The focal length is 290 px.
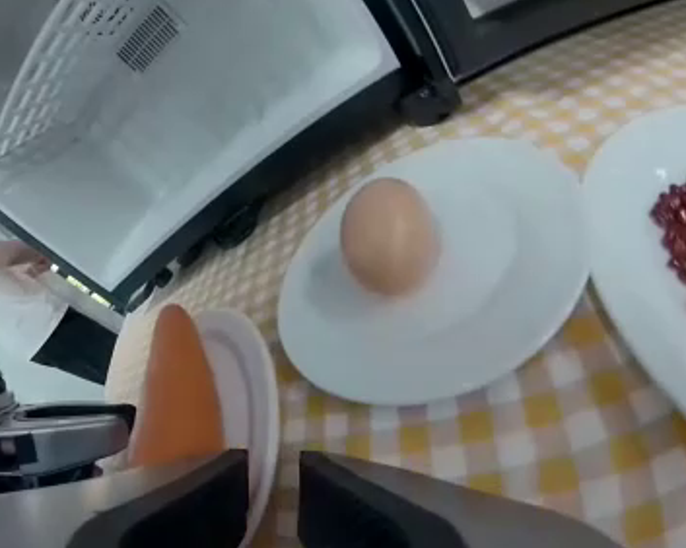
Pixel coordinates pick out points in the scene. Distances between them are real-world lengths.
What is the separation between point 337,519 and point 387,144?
24.8 cm

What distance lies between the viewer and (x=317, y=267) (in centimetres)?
17.3

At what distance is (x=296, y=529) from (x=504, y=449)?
0.257ft

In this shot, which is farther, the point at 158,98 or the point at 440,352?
the point at 158,98

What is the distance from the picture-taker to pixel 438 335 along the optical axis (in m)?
0.11

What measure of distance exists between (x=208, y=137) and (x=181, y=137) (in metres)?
0.04

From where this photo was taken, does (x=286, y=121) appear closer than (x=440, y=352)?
No

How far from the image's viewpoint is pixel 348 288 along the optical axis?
15.3 centimetres

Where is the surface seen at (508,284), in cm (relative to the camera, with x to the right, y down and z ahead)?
(6.3, 0.3, 11.1)

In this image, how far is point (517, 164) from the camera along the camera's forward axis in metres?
0.14

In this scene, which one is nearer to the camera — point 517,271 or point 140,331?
point 517,271

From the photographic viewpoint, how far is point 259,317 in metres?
0.19

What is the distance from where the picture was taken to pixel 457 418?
91 millimetres

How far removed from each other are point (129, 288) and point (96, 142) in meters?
0.27

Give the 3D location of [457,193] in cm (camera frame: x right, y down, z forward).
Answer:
(6.1, -4.3, 15.7)

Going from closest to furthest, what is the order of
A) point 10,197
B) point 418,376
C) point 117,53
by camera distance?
point 418,376, point 10,197, point 117,53

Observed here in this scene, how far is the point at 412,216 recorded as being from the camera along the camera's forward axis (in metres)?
0.12

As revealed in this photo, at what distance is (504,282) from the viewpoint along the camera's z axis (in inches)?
4.42

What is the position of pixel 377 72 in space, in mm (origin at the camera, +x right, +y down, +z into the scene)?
(31, -149, 206)

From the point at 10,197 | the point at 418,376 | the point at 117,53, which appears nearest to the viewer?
the point at 418,376

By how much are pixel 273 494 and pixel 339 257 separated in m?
0.13

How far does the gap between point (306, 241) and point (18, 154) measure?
389 mm

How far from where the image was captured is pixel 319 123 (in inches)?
8.79
